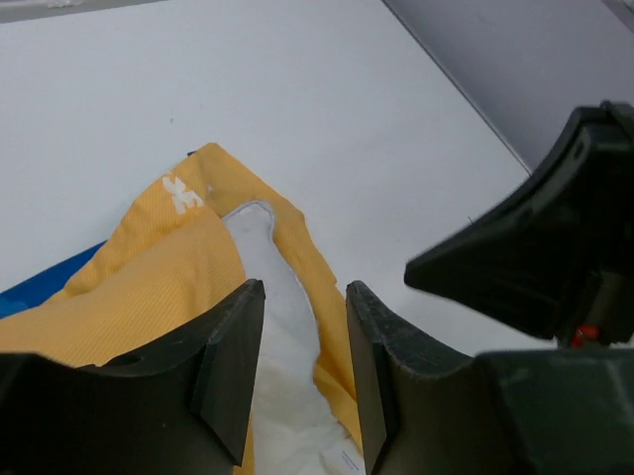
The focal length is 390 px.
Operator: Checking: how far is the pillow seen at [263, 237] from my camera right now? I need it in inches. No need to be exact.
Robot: Around 11in.
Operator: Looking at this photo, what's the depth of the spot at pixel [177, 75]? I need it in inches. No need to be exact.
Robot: Maybe 19in.
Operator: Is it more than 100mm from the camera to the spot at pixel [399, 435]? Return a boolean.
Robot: False
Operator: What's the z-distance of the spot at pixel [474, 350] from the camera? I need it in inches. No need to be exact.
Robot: Roughly 18in from the viewpoint.
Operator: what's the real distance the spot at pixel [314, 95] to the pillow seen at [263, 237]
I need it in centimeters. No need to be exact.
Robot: About 33cm apart.
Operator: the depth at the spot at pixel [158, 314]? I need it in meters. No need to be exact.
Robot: The depth is 0.22m.
